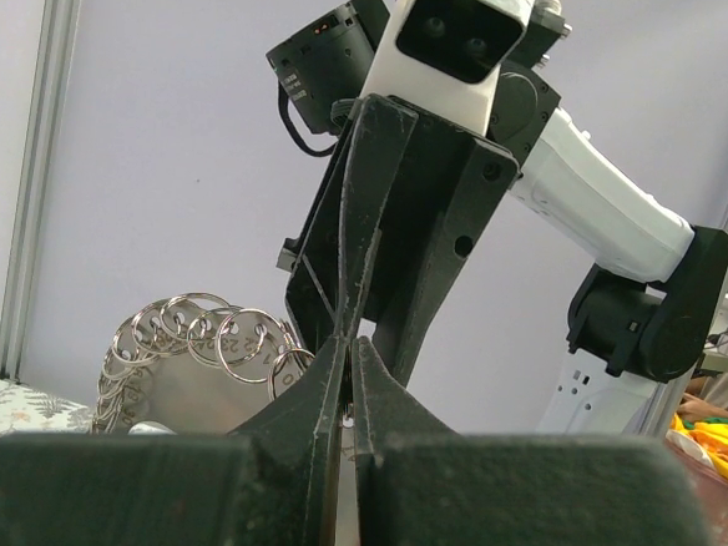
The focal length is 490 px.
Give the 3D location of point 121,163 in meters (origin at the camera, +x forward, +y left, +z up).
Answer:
(0.758, 0.382, 0.172)

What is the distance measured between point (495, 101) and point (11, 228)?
79.3 centimetres

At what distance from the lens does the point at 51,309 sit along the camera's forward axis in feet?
2.628

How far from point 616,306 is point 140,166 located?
0.691 metres

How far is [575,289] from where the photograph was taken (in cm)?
73.9

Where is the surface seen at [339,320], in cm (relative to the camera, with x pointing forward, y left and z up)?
(17.4, 0.9, -1.7)

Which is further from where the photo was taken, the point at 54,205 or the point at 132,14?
the point at 54,205

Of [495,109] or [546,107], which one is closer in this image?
[495,109]

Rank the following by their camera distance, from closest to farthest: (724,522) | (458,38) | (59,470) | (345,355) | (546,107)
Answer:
(59,470) → (345,355) → (458,38) → (546,107) → (724,522)

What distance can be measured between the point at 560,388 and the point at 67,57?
82.2 centimetres

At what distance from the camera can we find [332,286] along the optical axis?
0.684 ft

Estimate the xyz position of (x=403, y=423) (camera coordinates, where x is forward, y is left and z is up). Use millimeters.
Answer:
(82, -7, -26)

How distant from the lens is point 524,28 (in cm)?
17.9

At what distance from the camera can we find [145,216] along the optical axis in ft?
2.519

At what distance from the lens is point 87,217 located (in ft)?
2.538

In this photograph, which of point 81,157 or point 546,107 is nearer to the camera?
point 546,107

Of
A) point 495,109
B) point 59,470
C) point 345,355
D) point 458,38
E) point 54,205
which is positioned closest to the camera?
point 59,470

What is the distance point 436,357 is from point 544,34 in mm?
617

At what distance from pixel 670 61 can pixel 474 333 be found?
473 mm

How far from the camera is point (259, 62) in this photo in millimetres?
721

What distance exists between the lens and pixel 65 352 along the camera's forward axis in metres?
0.810

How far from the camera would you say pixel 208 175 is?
752 mm

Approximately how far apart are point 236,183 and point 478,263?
0.392 metres
